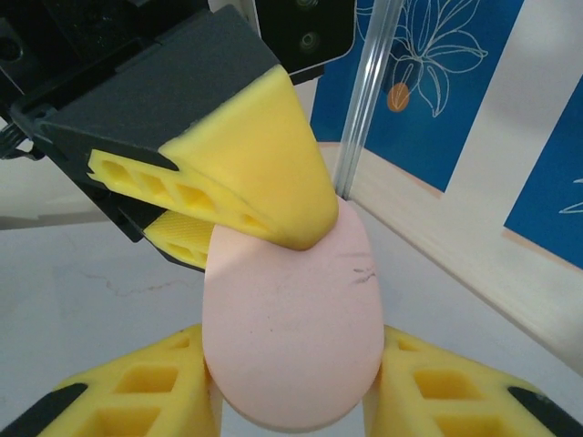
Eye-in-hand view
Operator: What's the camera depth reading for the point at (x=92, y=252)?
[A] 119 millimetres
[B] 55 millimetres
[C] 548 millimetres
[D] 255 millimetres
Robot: [C]
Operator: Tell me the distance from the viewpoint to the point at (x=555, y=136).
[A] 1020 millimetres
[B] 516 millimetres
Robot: [B]
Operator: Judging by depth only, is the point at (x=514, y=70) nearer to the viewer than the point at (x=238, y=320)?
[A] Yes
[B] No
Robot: [B]
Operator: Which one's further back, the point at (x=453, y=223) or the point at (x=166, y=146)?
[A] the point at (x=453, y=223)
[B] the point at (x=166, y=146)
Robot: [A]
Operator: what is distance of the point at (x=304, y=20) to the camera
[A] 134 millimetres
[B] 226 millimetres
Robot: [A]
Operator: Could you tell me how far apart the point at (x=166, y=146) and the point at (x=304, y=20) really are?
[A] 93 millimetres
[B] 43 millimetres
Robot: [A]
